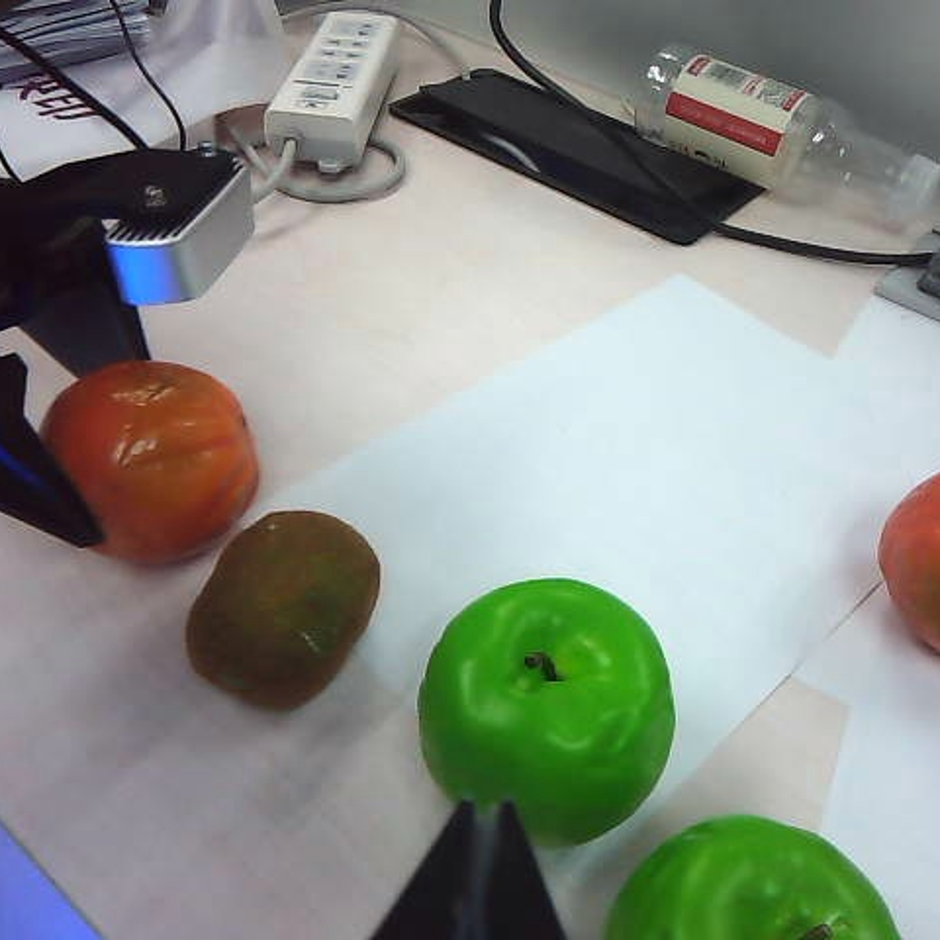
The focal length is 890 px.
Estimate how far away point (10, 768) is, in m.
0.300
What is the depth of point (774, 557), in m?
0.387
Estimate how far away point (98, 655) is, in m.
0.332
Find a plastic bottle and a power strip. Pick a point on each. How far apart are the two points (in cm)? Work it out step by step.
Plastic bottle: at (776, 136), depth ≈ 56.9 cm
Power strip: at (328, 102), depth ≈ 56.5 cm
Offset in the image plane ≈ 28.5 cm
Depth offset = 56.9 - 56.5 = 0.4 cm
Distance = sqrt(offset in the image plane^2 + depth offset^2) = sqrt(28.5^2 + 0.4^2) = 28.5 cm
